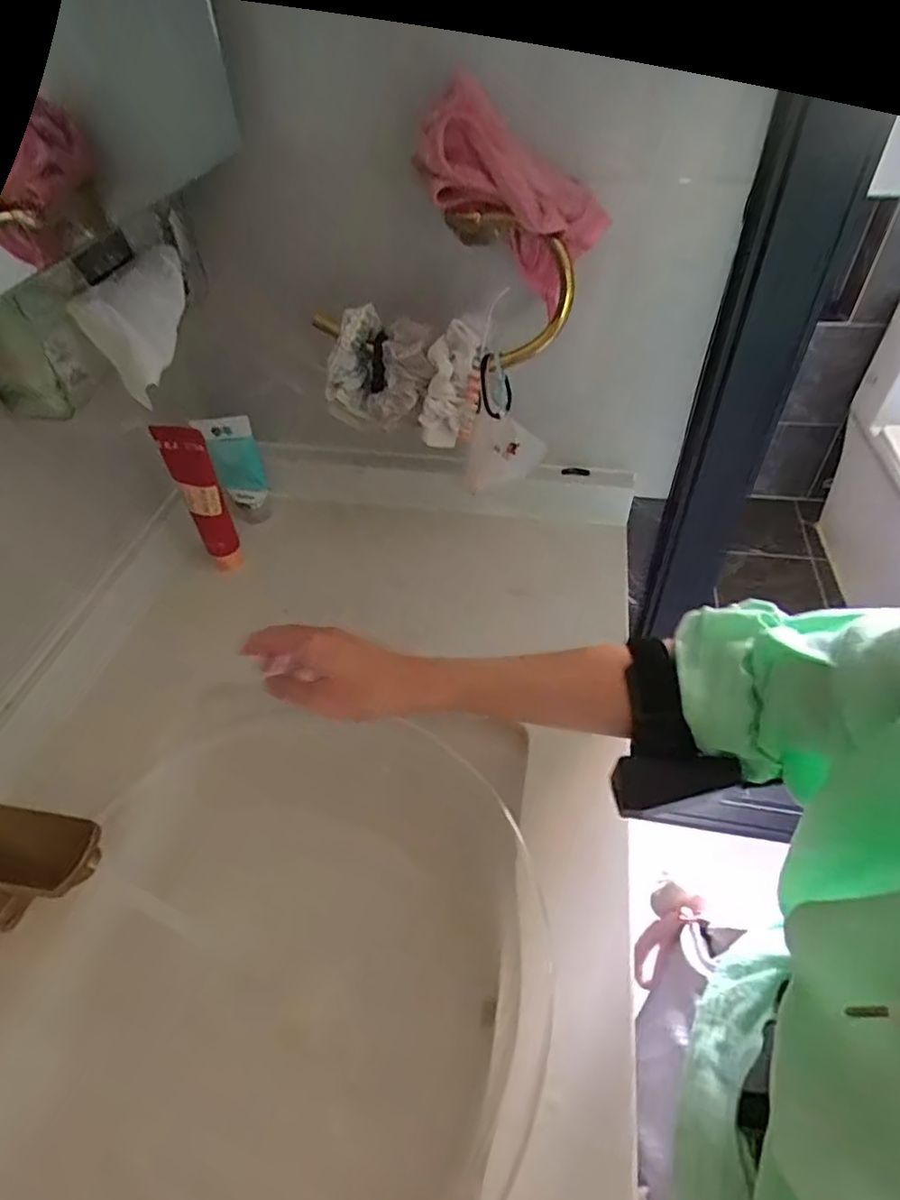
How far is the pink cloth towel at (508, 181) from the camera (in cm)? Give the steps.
Opposite edges: (427, 114), (574, 260)
Physical span ≈ 15.6 cm
Apparent span = √((574 − 427)² + (260 − 114)²) = 207 px
Focal length ≈ 610 px
Distance from the camera = focal length × physical span ÷ apparent span = 610 × 15.6 ÷ 207 = 46.0 cm
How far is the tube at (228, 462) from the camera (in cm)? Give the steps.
Opposite edges: (215, 418), (265, 519)
Physical span ≈ 12.4 cm
Apparent span = √((265 − 215)² + (519 − 418)²) = 113 px
Distance from the camera = focal length × physical span ÷ apparent span = 610 × 12.4 ÷ 113 = 66.9 cm
